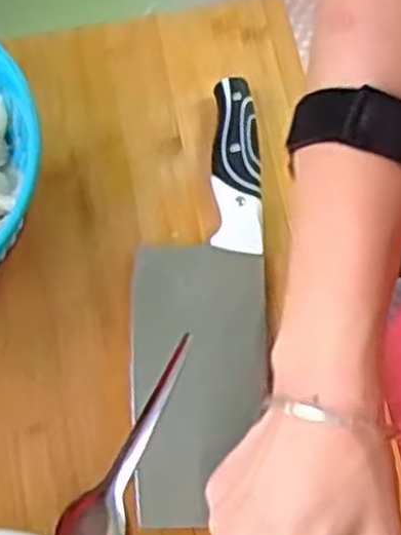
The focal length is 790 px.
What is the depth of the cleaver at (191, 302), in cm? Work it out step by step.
Edge pixels: (238, 77), (144, 527)
Physical size ≈ 30.5 cm
Size in pixels = √((238 - 144)² + (527 - 77)²) = 460 px
Depth = focal length × physical size / size in pixels = 790 × 30.5 / 460 = 52.4 cm
